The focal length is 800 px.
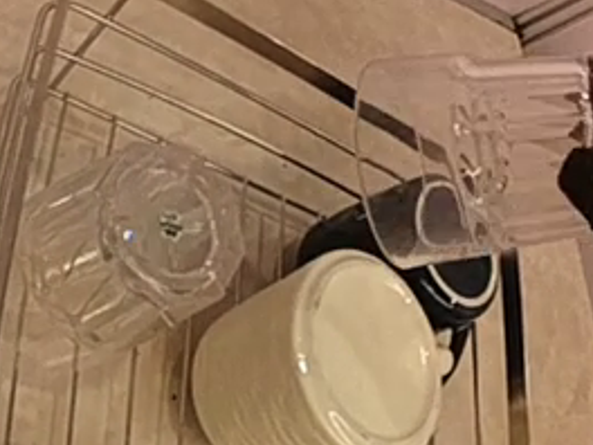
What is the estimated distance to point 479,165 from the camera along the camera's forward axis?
27.8 cm

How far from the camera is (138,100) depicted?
0.456 m

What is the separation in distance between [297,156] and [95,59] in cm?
15.6

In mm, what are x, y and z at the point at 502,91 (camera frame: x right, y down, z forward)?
(73, -48, 275)

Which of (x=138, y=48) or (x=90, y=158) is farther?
(x=138, y=48)

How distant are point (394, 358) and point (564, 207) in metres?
0.125

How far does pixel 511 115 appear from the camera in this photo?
0.274 meters

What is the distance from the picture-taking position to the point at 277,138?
0.528 metres

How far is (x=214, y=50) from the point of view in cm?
51.5

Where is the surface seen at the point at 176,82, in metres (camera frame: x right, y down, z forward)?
(-0.073, -0.087, 0.480)

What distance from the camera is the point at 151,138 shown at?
45.3 centimetres

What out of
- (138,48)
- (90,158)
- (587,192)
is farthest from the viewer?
(138,48)

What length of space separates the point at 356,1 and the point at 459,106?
408 millimetres

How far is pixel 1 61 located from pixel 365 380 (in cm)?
24.9

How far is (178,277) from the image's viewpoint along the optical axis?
0.292 meters

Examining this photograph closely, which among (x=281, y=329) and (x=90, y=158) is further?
(x=90, y=158)

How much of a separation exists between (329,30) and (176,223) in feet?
1.182

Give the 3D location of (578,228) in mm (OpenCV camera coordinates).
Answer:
(100, 0, 271)

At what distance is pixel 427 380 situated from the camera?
375mm

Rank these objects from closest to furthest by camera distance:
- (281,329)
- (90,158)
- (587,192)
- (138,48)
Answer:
(587,192), (281,329), (90,158), (138,48)

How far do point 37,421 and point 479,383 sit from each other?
0.372 m

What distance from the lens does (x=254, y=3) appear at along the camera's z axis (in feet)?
1.851
